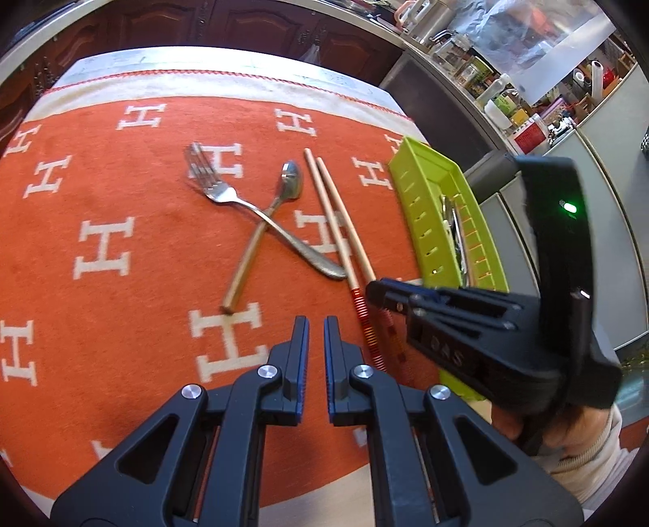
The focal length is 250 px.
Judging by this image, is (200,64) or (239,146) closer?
(239,146)

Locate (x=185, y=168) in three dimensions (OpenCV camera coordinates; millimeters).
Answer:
(-110, -72, 177)

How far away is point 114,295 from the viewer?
11.8 cm

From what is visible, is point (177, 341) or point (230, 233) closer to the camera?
point (177, 341)

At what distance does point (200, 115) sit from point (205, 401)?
25.4 cm

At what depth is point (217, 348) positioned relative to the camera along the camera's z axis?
13.6 centimetres

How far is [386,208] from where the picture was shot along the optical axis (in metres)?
0.260

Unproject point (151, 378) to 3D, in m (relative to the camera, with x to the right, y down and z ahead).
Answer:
(-0.098, 0.073, 0.110)

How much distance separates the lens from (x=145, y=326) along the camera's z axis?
0.397 feet

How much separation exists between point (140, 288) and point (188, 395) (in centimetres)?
10.0

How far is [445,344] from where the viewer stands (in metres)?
0.102

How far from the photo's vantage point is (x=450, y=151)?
67.6 centimetres

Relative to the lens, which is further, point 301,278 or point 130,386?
point 301,278

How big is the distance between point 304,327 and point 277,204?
0.384 ft

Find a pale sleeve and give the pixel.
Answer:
(587, 465)

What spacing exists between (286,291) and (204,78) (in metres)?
0.291

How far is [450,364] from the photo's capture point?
9.9 cm

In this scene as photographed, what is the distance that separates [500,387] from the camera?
0.229ft
